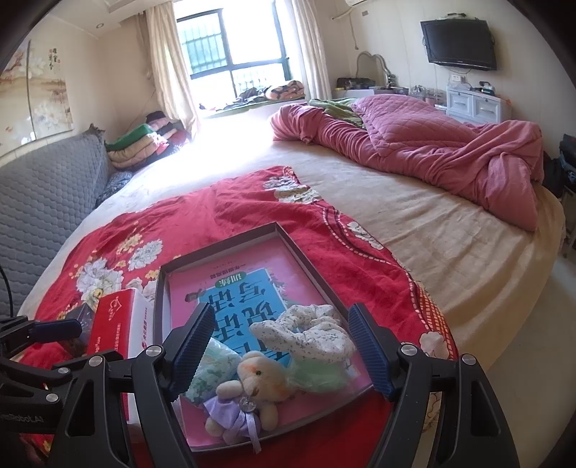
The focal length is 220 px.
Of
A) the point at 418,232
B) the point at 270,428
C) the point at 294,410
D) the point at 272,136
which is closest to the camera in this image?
the point at 270,428

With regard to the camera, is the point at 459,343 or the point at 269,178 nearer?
the point at 459,343

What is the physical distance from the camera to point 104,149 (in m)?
1.295

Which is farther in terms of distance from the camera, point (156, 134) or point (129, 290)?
point (156, 134)

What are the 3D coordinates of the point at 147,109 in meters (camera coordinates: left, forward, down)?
(1.659, 1.945, -1.669)

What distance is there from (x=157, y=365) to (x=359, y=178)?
1.974 ft

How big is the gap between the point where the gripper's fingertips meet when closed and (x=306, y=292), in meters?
0.166

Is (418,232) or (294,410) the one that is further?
(418,232)

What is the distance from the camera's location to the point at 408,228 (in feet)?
1.165

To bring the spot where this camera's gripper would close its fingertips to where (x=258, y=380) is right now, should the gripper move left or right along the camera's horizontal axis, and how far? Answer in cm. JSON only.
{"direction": "left", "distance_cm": 2.3}

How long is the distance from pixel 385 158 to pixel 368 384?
56.9cm

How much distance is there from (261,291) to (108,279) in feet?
1.283

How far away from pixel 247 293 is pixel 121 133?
288.7 cm

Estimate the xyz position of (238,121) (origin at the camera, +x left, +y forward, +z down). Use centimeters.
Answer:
(57.8, 250.3, -161.2)

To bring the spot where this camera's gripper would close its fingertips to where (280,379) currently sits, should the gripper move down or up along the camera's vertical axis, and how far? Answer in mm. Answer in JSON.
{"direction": "down", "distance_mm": 83}

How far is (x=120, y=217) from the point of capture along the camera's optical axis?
614 mm

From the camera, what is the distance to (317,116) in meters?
0.843

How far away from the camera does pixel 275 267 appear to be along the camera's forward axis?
339mm

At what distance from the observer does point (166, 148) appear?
64.90 inches

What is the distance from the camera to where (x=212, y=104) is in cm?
275.2

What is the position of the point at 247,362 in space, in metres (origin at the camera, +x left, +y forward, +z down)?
(0.035, 0.191, 0.110)

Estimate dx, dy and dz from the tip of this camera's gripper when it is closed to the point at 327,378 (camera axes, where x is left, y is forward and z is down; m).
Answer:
(-0.035, 0.029, 0.072)

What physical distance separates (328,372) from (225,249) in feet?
0.901

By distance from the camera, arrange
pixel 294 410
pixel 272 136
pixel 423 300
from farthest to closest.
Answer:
pixel 272 136 > pixel 423 300 > pixel 294 410

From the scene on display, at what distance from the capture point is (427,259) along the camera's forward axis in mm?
291

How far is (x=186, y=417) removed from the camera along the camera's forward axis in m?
0.169

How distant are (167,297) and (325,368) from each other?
27.2 cm
